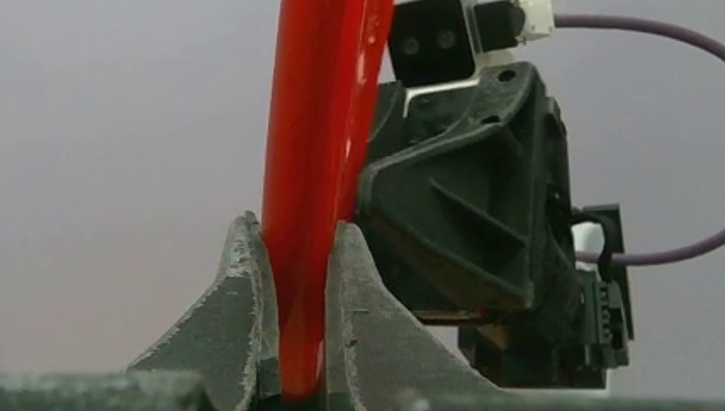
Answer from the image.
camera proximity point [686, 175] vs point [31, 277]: Point [686, 175].
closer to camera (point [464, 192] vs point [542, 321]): Point [464, 192].
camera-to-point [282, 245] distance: 11.6 cm.
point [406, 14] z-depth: 33.3 cm.
